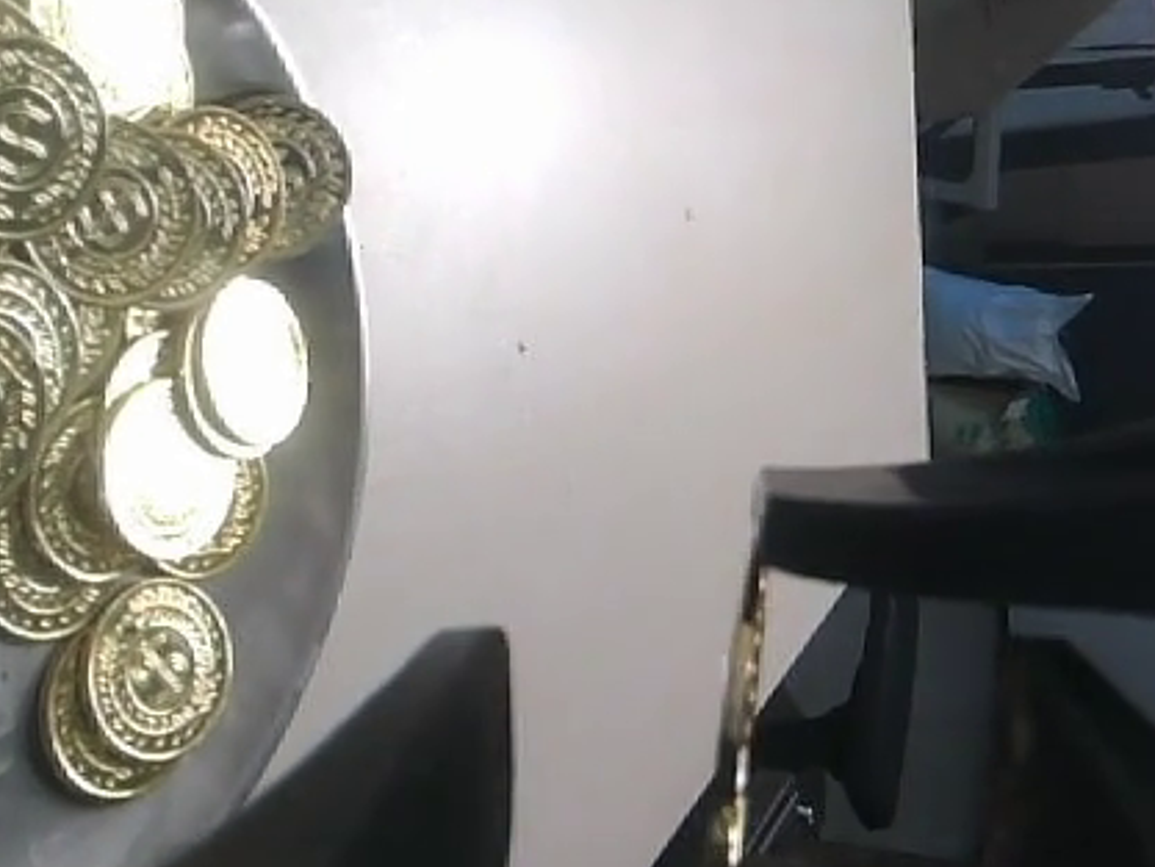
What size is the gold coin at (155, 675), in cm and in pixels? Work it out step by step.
Actual size ~ 3.4 cm
Edges: (139, 760), (174, 583)
Size in pixels = sqrt((174 - 139)**2 + (760 - 583)**2) = 180 px
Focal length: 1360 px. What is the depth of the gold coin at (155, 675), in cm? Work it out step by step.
Depth = focal length * actual size / size in pixels = 1360 * 3.4 / 180 = 25.7 cm
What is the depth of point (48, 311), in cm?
24.3
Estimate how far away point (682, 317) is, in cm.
52.0
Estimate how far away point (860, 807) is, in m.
1.193
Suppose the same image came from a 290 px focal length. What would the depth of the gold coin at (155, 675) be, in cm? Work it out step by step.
Depth = focal length * actual size / size in pixels = 290 * 3.4 / 180 = 5.5 cm
